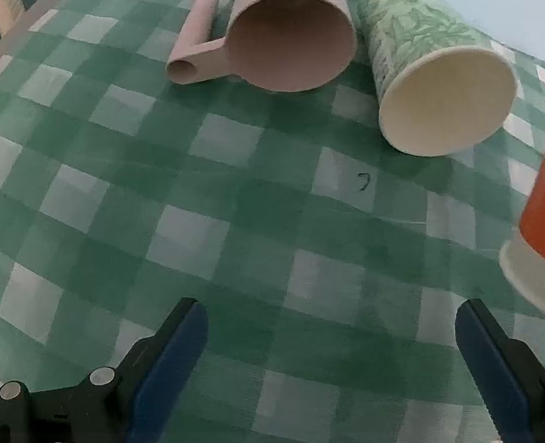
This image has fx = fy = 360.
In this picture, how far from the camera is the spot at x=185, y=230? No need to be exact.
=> 7 inches.
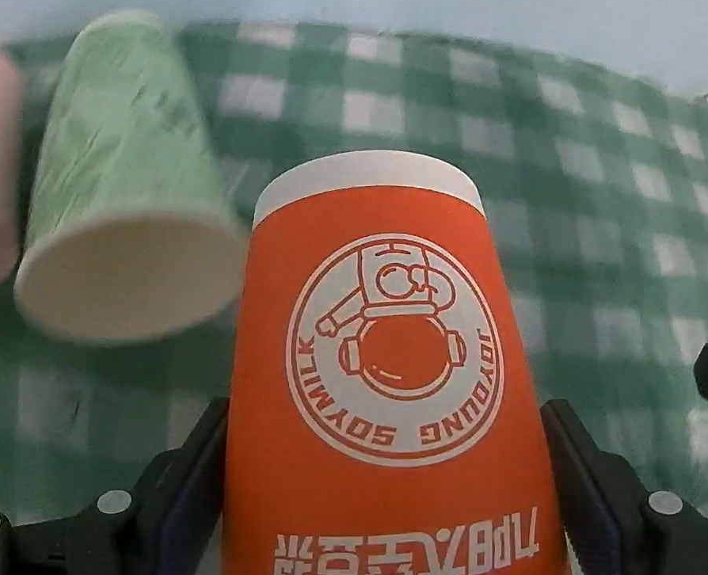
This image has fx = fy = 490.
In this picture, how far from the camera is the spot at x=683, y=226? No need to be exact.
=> 11 inches.
